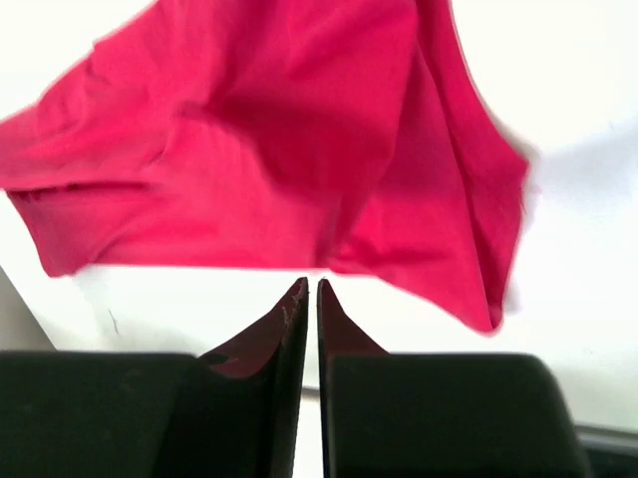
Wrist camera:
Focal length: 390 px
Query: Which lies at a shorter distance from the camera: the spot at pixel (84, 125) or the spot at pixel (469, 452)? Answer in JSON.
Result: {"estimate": "spot at pixel (469, 452)"}
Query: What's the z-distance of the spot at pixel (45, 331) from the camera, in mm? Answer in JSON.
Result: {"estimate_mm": 693}
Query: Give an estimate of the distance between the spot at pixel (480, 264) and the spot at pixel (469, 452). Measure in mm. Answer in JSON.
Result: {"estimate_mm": 225}
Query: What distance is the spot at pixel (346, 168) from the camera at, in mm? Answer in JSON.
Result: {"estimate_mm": 248}
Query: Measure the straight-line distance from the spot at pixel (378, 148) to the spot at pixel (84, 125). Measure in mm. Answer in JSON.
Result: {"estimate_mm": 288}
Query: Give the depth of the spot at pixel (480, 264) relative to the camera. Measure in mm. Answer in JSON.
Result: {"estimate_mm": 238}
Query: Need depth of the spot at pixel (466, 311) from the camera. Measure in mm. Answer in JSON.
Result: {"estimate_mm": 254}
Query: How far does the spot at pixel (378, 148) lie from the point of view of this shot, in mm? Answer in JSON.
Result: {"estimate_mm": 235}
